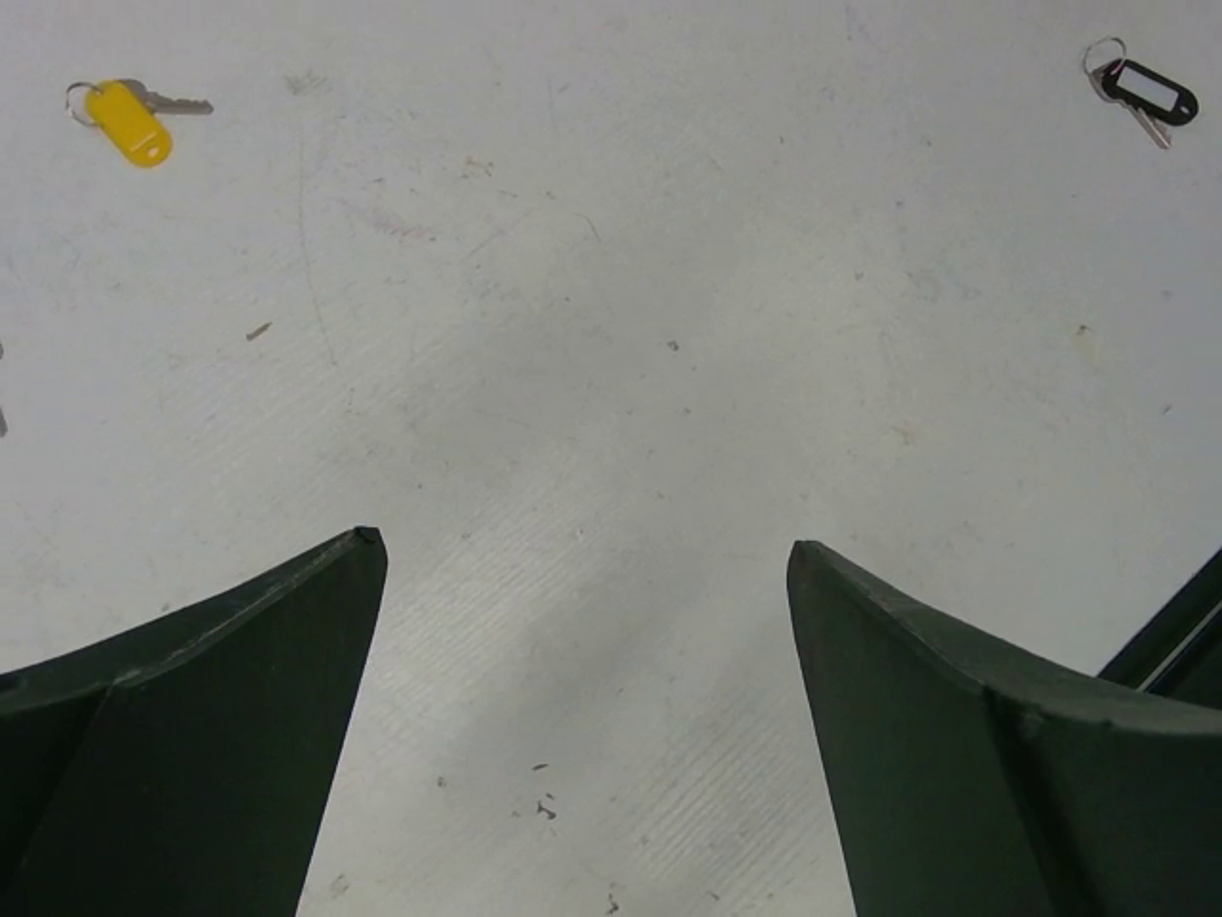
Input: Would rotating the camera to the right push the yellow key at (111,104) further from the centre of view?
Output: yes
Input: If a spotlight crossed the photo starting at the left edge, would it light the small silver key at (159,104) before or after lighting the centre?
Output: before
